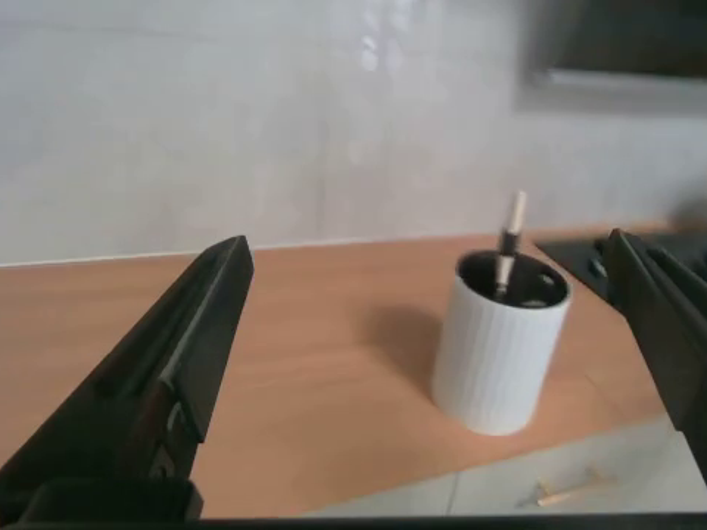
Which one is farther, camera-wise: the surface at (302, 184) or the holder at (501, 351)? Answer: surface at (302, 184)
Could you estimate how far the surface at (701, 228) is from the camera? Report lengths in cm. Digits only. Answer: 132.2
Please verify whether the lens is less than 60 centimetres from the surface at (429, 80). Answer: no
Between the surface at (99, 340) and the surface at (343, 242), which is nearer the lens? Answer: surface at (99, 340)
